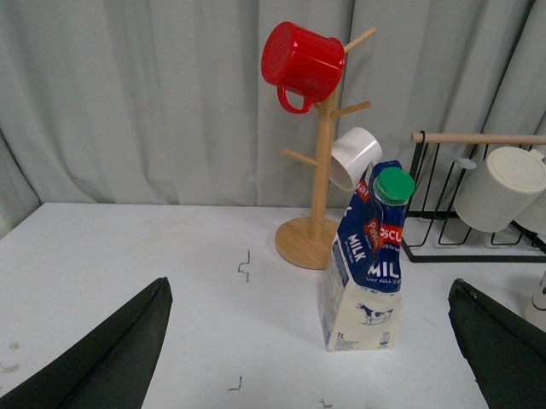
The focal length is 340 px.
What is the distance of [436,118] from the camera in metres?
0.531

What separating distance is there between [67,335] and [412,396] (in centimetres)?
38.0

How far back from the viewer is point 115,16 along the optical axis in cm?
44.3

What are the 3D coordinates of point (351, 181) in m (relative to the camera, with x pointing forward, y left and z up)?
(0.471, -0.108, 0.040)

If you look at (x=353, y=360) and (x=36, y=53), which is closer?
(x=353, y=360)

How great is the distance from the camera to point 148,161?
0.575 metres

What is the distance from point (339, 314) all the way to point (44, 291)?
0.383 metres

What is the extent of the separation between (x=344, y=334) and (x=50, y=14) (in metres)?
0.545

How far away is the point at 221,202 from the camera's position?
63.1 cm

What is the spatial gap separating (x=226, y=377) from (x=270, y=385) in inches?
1.82

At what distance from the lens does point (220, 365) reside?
1.180ft

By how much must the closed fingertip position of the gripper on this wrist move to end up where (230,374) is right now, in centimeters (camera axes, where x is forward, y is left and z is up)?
(24.8, 5.2, -14.9)

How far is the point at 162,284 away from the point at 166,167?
1.692 ft

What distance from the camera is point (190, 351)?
373mm

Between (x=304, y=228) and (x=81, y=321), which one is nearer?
(x=81, y=321)

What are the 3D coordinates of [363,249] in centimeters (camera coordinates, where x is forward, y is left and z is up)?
(33.2, -8.8, -3.9)

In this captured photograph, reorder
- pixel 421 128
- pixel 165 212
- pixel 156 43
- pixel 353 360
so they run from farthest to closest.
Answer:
pixel 165 212
pixel 421 128
pixel 156 43
pixel 353 360

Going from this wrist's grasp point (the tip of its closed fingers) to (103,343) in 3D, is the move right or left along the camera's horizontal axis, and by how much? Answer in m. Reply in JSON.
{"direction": "left", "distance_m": 0.045}

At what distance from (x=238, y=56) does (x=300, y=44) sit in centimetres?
15.6

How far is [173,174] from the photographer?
581mm

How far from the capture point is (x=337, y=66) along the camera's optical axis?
0.366 meters

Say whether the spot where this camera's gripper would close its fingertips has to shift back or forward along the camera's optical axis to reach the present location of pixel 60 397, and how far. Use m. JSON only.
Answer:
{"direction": "back", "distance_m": 0.043}

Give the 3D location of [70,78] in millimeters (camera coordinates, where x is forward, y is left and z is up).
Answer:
(494, 296, 192)

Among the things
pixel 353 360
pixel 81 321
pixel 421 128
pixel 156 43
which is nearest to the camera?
pixel 353 360

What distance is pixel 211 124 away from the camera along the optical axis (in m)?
0.525

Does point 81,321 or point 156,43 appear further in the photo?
point 156,43

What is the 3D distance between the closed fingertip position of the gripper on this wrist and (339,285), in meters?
0.254
